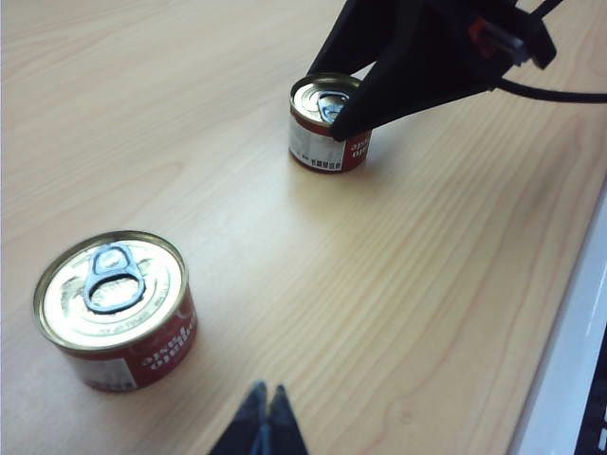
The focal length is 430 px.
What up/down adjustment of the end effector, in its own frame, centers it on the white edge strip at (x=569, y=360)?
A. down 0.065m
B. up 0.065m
A.
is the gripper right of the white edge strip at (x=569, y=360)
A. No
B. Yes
A.
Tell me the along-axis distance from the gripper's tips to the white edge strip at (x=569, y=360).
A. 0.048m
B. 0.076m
B.
